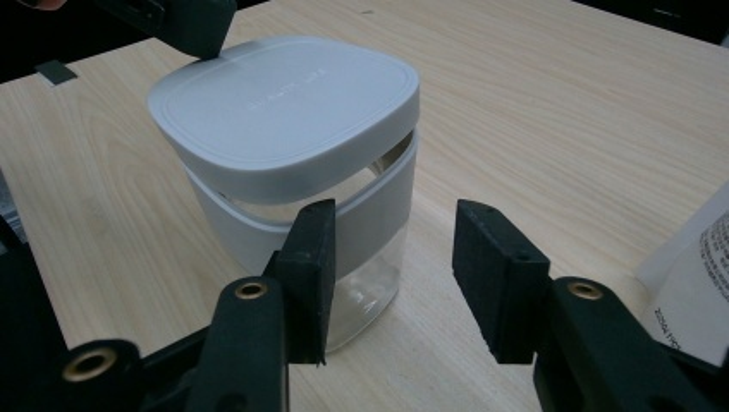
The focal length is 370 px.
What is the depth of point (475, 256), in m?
0.090
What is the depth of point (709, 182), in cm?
25.8
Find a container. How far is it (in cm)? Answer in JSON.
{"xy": [284, 115], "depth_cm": 11.8}
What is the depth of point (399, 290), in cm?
20.4
